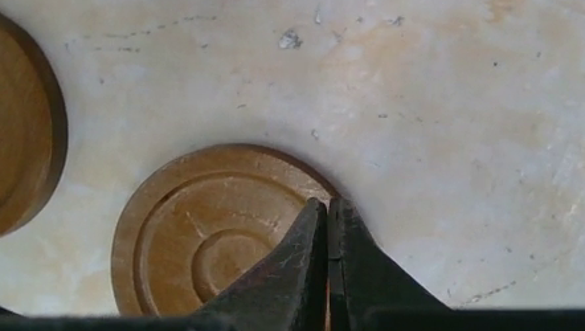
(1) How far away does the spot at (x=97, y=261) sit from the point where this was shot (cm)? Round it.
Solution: ~27 cm
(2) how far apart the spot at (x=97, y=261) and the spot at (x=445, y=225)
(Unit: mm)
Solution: ~154 mm
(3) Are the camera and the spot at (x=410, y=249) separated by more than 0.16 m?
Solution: yes
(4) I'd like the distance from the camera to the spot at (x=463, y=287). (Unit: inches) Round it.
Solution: ~9 in
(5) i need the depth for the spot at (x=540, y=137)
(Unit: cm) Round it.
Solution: ~21 cm
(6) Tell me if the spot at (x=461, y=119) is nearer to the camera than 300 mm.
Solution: yes
